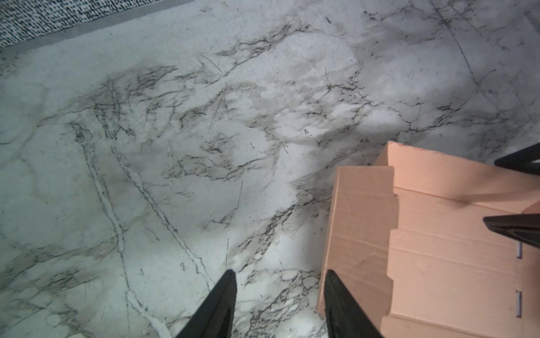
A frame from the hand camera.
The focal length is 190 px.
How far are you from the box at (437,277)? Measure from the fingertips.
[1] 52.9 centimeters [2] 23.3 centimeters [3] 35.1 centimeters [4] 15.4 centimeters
4
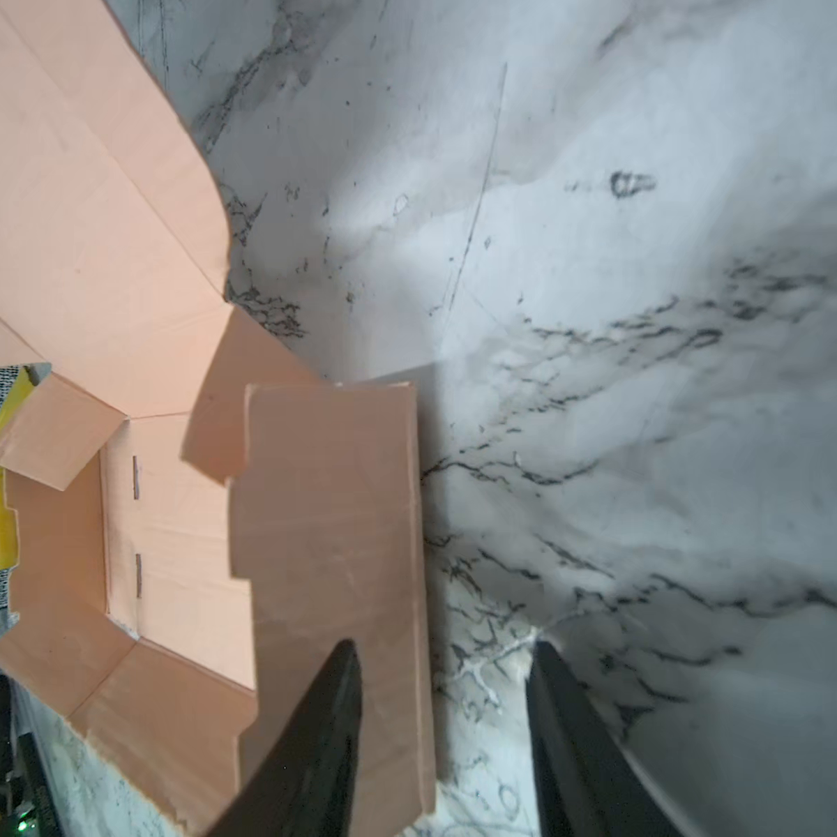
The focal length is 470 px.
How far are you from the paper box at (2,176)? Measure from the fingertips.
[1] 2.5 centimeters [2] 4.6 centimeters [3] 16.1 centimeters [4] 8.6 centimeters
3
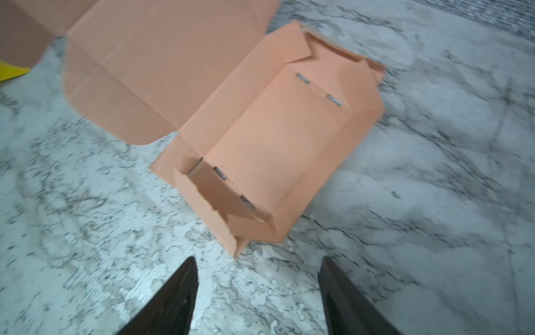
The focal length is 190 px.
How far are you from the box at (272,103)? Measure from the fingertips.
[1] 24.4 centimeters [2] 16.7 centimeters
2
